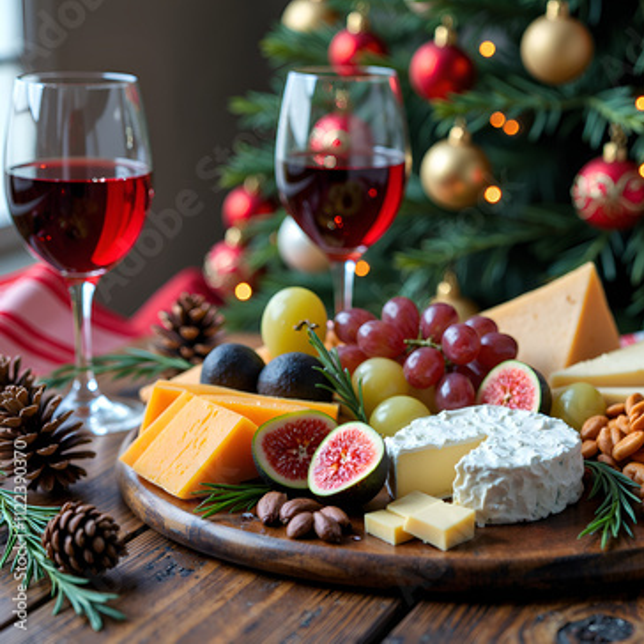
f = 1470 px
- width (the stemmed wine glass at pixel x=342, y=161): 9 cm
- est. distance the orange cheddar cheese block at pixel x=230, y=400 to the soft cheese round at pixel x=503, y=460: 18 cm
